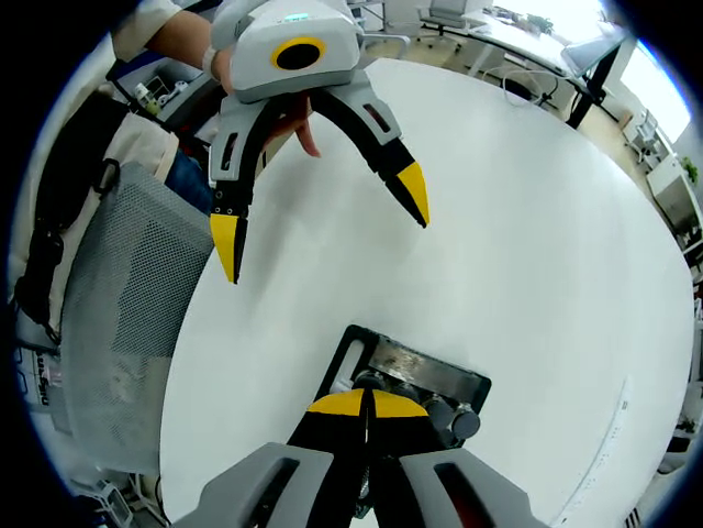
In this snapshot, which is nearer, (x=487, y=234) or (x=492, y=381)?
(x=492, y=381)

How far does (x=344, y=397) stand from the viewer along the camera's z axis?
9.6cm

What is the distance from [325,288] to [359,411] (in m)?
0.137

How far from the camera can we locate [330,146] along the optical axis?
25.6cm

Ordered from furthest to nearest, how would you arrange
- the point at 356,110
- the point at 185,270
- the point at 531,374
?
the point at 185,270 > the point at 531,374 > the point at 356,110

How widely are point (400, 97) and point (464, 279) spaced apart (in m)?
0.297

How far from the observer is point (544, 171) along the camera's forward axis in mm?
226

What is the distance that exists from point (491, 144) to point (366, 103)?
21.1cm

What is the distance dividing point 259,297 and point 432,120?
31.3 cm

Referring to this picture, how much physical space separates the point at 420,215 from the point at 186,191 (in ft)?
0.926

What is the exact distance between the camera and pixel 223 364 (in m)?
0.198

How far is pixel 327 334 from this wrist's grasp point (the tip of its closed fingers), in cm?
8.1

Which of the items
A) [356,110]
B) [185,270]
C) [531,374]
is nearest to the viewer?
[356,110]

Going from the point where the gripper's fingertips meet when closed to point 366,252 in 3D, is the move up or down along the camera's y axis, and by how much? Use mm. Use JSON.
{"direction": "up", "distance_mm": 86}

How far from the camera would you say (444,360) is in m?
0.183

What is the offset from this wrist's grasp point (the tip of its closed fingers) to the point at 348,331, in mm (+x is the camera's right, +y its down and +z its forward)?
(-15, -18, 66)

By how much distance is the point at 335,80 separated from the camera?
113mm

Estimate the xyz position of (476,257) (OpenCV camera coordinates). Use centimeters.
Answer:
(10.9, -2.0, 20.4)

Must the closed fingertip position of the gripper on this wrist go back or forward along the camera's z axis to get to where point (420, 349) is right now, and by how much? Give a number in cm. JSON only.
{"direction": "forward", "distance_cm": 6.2}

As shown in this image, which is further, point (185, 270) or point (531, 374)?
point (185, 270)

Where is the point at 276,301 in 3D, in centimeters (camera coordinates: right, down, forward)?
(-8.2, 2.2, 21.0)

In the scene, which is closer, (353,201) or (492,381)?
(492,381)

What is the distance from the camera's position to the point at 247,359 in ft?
0.649

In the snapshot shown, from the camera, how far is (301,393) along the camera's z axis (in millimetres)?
186

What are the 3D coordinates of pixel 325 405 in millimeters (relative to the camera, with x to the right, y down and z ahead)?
(-16, 54, 88)

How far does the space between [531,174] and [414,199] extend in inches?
8.25

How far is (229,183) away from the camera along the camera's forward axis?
0.128 m
